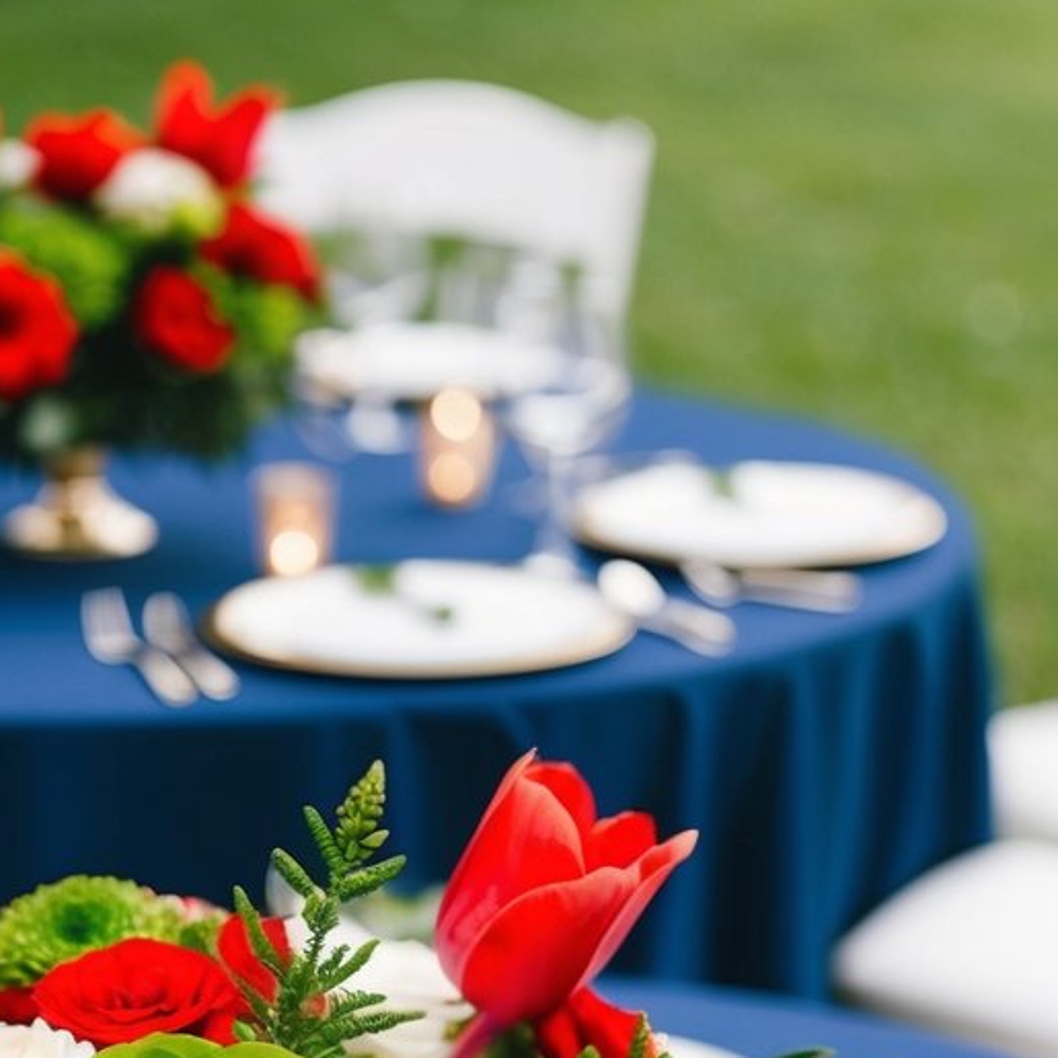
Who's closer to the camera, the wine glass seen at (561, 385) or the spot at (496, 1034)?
The spot at (496, 1034).
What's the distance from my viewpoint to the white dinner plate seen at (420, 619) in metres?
2.67m.
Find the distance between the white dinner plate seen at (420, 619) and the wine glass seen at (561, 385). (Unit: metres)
0.39m.
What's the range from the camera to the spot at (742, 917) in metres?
2.88m.
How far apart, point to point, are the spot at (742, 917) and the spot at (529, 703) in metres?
0.33m.
